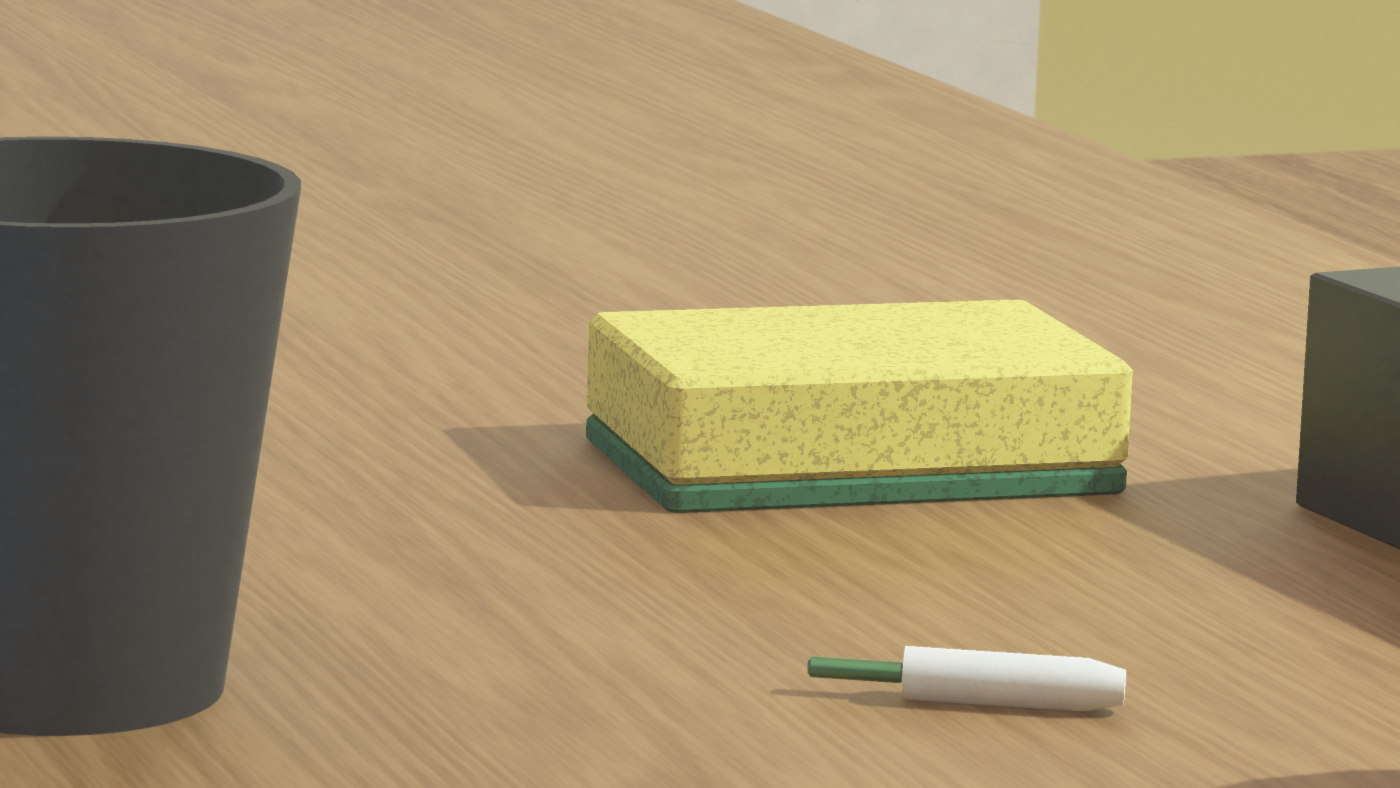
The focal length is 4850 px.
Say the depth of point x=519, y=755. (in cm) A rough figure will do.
86 cm
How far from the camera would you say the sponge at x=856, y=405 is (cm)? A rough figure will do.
104 cm
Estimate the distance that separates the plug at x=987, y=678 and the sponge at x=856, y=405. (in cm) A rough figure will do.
15 cm
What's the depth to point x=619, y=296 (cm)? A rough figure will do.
125 cm
